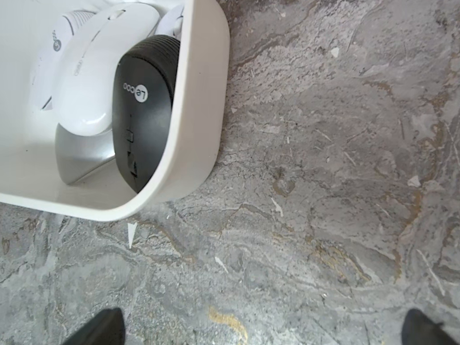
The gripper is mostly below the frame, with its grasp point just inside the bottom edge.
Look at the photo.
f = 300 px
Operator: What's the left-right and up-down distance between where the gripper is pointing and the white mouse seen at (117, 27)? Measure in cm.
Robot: Slide 10.6 centimeters to the left and 6.8 centimeters up.
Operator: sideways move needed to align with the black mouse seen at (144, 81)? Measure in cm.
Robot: 6.8 centimeters to the left, approximately.
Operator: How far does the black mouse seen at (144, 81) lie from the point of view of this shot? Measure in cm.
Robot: 17.0 centimeters from the camera.
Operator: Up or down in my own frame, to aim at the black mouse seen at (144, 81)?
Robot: Up from the camera's view.
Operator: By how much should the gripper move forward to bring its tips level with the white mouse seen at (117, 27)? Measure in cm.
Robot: About 16.8 centimeters along the axis.
